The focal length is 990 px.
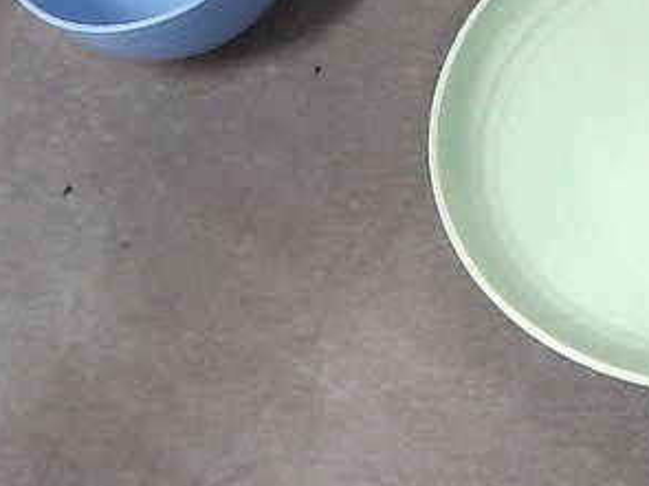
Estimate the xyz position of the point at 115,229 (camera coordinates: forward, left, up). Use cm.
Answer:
(42.7, 8.8, 0.5)

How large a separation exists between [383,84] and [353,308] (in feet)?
0.325

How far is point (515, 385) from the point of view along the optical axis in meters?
0.344

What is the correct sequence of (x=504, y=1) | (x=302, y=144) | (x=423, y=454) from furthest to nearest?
(x=302, y=144)
(x=504, y=1)
(x=423, y=454)

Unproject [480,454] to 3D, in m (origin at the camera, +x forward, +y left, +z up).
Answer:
(0.338, -0.054, -0.073)

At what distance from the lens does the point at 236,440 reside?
369 millimetres

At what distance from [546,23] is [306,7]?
0.363 ft

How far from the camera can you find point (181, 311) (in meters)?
0.400

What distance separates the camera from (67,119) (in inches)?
18.14

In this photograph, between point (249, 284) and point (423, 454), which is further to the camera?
point (249, 284)

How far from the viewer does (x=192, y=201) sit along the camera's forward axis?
420 millimetres

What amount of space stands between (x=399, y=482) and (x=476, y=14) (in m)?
0.177

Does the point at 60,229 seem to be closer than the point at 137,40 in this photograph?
No

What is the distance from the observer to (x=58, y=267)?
0.428 meters

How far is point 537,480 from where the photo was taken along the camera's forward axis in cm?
32.8

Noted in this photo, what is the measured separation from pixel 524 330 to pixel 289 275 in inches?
3.79

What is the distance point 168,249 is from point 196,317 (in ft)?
0.115

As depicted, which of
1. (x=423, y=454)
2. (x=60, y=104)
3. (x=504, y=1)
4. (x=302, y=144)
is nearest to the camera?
(x=423, y=454)

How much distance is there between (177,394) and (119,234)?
8.0 centimetres

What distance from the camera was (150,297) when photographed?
407 mm

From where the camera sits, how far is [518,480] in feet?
1.083

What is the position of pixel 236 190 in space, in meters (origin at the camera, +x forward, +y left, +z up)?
(0.415, 0.036, 0.022)

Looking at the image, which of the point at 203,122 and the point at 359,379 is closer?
the point at 359,379
